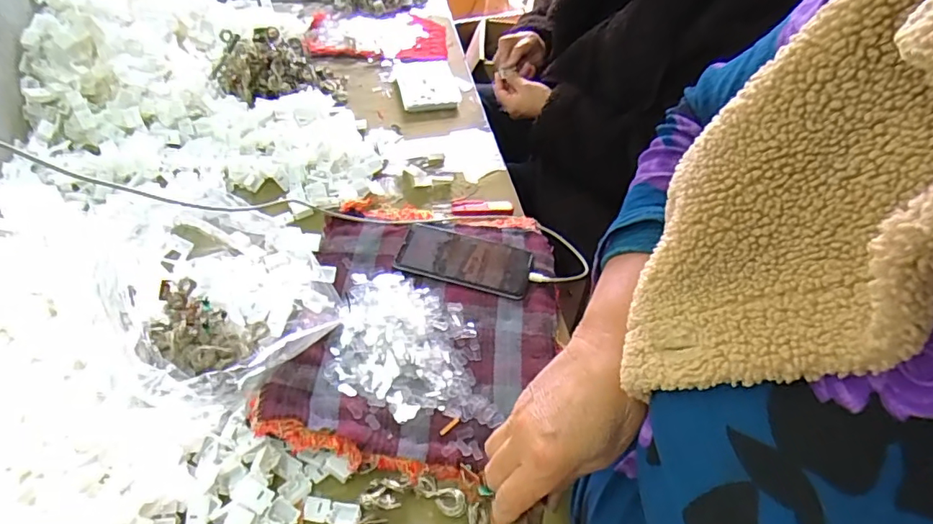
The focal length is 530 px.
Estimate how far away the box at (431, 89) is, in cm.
93.6
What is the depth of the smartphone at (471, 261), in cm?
64.8
